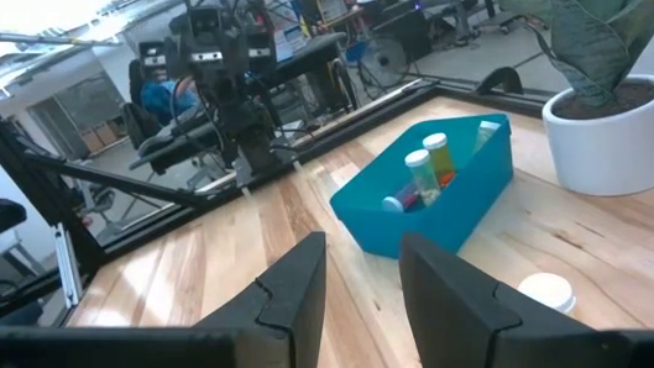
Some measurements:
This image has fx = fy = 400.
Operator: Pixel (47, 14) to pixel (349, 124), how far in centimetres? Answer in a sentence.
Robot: I get 376.1 cm.
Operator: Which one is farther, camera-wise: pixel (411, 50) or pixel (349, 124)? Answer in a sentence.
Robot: It's pixel (411, 50).
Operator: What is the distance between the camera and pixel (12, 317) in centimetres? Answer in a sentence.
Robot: That's 75.7 cm.
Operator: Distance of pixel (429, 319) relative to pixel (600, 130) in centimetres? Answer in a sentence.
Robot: It comes to 31.8 cm.
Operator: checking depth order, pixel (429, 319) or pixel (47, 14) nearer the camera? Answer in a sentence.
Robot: Pixel (429, 319) is closer.
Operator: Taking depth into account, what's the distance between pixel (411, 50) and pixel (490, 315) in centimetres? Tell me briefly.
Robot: About 373.1 cm.
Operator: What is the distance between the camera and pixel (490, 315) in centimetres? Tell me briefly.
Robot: Roughly 6.3 cm.
